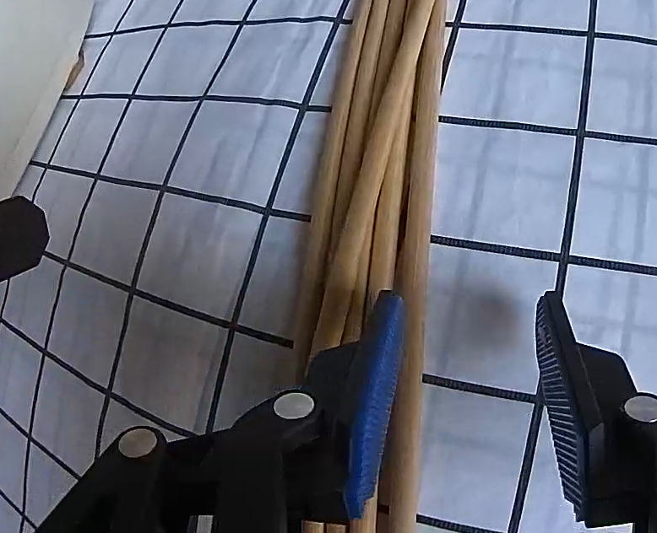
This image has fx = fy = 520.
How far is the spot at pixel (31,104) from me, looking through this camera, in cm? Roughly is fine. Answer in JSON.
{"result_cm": 21}
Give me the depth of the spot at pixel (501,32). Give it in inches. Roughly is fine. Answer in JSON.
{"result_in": 6}
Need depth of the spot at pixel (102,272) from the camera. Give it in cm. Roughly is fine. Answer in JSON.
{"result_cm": 19}
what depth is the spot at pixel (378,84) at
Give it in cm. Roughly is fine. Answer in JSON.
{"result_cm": 16}
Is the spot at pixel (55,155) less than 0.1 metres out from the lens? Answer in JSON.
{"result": false}
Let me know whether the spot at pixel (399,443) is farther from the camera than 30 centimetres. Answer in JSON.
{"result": false}
